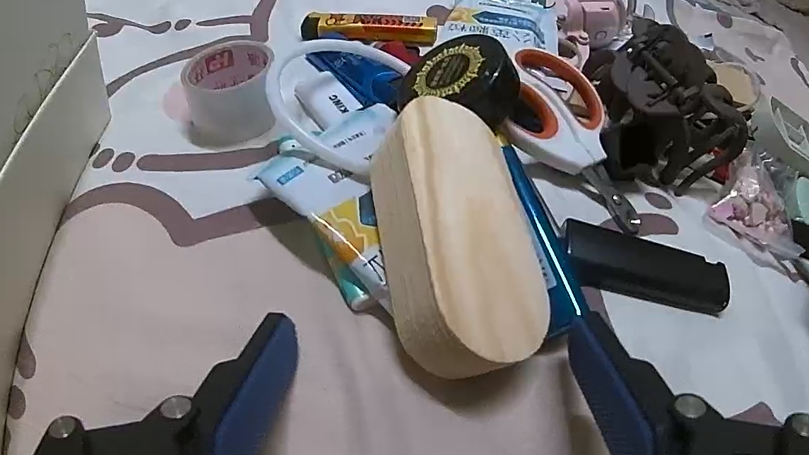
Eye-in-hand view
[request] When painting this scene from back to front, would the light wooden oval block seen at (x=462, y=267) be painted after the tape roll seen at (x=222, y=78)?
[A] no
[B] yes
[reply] B
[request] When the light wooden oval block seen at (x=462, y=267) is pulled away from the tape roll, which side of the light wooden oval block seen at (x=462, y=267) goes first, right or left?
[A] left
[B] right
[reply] B
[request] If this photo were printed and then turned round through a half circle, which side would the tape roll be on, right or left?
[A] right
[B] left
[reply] A
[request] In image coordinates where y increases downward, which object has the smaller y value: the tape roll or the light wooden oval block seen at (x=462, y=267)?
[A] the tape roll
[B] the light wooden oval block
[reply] A
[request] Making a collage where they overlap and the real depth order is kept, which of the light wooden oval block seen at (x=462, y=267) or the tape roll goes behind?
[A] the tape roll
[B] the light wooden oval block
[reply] A
